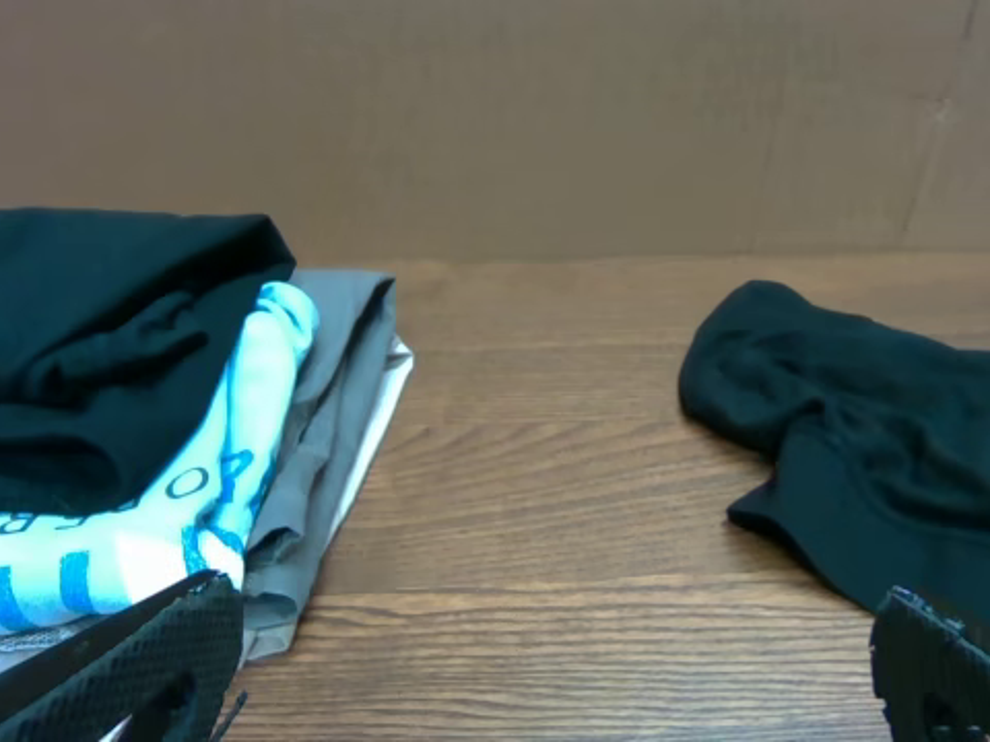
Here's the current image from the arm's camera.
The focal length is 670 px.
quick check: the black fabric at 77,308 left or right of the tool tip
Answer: Left.
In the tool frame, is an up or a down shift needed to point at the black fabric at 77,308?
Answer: Down.
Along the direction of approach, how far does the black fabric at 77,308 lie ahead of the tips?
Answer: Around 0.183 meters.
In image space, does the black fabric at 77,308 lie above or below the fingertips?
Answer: Above.
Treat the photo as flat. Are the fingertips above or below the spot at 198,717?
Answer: Above.
